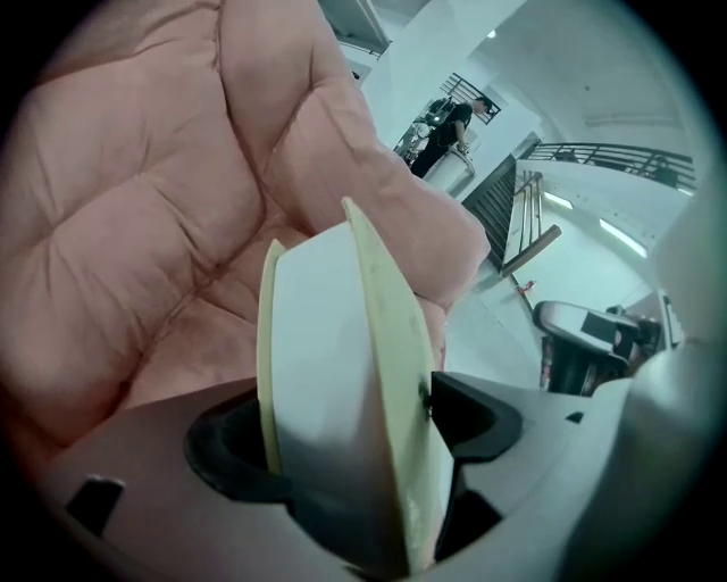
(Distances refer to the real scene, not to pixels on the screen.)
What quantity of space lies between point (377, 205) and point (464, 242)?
0.502 feet

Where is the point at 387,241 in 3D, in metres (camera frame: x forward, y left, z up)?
(0.240, -0.035, 0.071)

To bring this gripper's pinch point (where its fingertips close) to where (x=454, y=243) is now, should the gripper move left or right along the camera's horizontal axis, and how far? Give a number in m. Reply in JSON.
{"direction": "right", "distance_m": 0.137}

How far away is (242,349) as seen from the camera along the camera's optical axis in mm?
165

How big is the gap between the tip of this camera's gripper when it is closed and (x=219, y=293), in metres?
0.208

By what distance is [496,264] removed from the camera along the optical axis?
2.522 metres

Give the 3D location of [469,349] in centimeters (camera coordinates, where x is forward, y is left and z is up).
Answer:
(124.6, -87.9, -48.5)

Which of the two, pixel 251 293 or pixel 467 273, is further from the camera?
pixel 467 273

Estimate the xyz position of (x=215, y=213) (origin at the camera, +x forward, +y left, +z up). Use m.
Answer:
(0.154, 0.174, 0.092)

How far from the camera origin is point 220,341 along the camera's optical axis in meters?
0.154

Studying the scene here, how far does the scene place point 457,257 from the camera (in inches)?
10.19

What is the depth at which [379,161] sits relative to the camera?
0.196 m

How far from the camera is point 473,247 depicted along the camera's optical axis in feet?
0.847

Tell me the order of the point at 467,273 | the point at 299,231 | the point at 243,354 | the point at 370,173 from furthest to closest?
the point at 467,273, the point at 299,231, the point at 370,173, the point at 243,354

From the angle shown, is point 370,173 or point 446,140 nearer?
point 370,173

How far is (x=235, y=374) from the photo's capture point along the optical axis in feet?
0.480

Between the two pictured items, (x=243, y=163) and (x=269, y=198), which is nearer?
(x=243, y=163)

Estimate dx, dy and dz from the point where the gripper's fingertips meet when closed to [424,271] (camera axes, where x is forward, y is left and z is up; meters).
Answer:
(0.157, -0.090, 0.086)

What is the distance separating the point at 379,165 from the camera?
7.74 inches

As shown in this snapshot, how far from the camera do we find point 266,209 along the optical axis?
0.223 metres

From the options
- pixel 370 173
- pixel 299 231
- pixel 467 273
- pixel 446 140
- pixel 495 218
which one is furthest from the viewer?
pixel 495 218

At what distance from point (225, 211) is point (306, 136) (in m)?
0.142

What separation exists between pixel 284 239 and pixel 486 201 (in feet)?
12.554

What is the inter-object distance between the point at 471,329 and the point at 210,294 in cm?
163.5

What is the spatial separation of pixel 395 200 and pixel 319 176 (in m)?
0.106

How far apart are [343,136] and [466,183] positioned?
2784 millimetres

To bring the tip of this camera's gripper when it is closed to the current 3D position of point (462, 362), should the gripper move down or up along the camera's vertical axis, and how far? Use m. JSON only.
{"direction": "down", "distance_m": 0.506}
